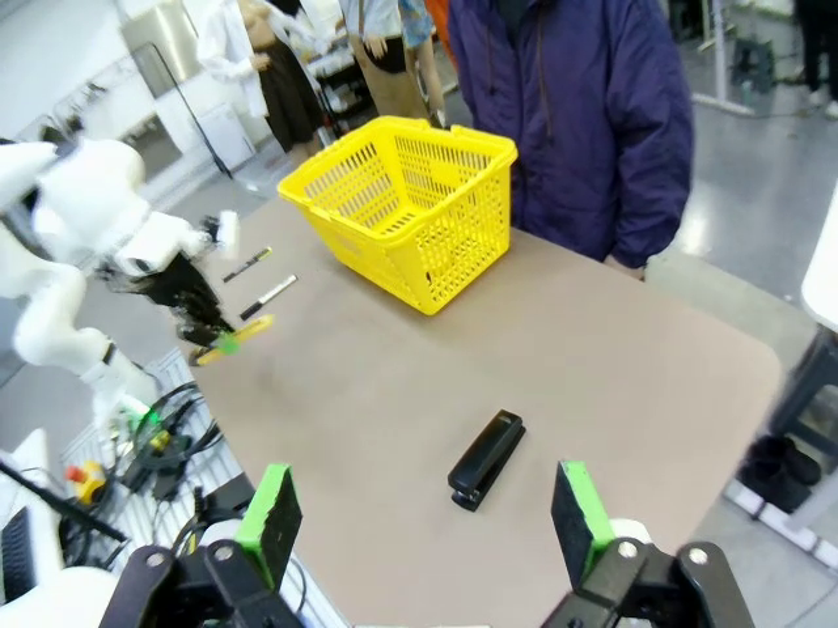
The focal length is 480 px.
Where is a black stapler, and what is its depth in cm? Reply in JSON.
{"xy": [473, 476], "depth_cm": 49.1}
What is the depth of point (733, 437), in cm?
45.6
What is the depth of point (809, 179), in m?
1.89
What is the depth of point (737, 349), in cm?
52.2
